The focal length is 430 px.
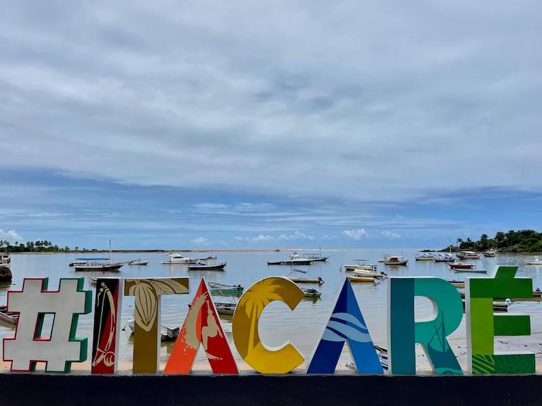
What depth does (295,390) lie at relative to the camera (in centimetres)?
516

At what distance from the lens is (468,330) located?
17.6 feet

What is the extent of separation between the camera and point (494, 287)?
5.35 m

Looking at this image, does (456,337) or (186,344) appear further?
(456,337)

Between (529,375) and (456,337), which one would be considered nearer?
(529,375)

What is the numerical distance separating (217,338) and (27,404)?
2.39 metres

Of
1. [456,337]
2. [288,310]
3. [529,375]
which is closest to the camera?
[529,375]

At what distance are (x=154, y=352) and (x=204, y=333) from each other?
0.65 metres

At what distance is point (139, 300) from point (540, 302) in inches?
1671

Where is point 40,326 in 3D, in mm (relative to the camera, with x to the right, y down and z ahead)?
(-2925, 1568, 5516)

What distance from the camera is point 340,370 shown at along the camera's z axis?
5352mm

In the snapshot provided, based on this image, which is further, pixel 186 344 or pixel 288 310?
pixel 288 310

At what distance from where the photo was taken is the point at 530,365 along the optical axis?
5262mm

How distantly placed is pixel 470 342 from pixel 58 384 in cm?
505

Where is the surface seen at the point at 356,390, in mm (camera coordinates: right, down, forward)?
(1005, 2222, 5141)

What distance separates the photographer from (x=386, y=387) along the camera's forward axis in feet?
17.0

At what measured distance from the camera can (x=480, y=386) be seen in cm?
518

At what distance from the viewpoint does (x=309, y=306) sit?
3762 cm

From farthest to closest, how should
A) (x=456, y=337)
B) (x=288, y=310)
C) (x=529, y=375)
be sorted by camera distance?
(x=288, y=310) → (x=456, y=337) → (x=529, y=375)

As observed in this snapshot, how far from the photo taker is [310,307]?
3716cm

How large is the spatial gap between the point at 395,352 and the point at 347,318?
2.33 ft

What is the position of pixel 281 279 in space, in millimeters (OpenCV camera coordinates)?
(133, 966, 5516)

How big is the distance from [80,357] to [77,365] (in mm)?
523
